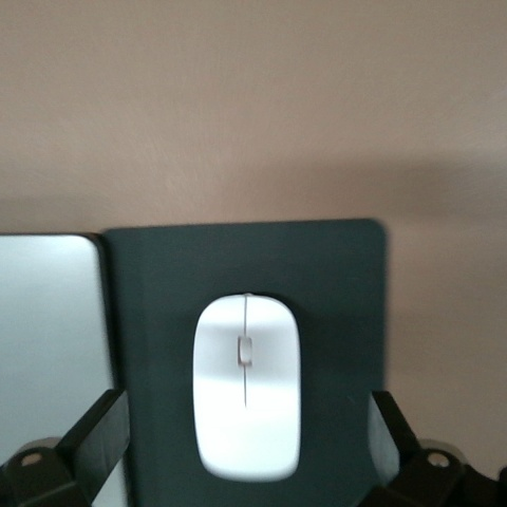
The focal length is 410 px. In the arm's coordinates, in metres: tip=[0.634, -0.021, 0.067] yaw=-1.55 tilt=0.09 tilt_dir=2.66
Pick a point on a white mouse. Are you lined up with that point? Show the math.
White mouse: pixel (245, 348)
Going straight down, the gripper lands at: (258, 360)
Gap right in the image ≈ -0.007 m
Gap up in the image ≈ 0.006 m
Image right, in the arm's axes = (cos(yaw), sin(yaw)) = (cos(-1.55), sin(-1.55)) = (0.021, -1.000)
Image up, in the arm's axes = (-sin(yaw), cos(yaw)) = (1.000, 0.021)
Move = gap right * image right + gap up * image up = -0.007 * (0.021, -1.000) + 0.006 * (1.000, 0.021) = (0.006, 0.007) m
Goal = tip + move = (0.634, -0.021) + (0.006, 0.007) = (0.640, -0.014) m
Distance to move = sqrt(0.006^2 + 0.007^2) = 0.009 m
Lined up (within 0.02 m)? 0.009 < 0.02, so yes
